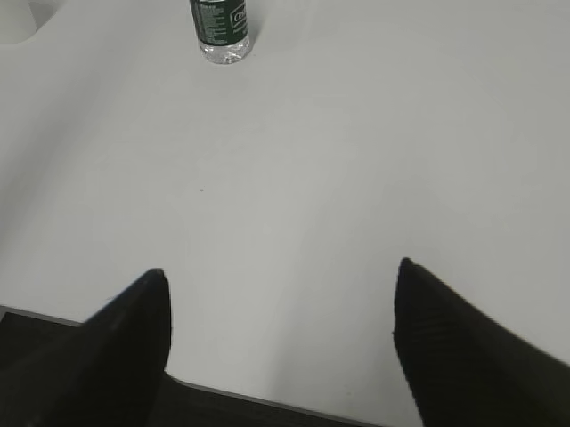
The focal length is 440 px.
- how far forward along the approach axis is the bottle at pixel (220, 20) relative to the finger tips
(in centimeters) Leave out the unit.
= 40.2
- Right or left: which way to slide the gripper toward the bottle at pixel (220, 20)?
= left
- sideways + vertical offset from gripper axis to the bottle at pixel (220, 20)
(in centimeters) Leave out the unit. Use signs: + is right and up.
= [-5.8, 5.2]
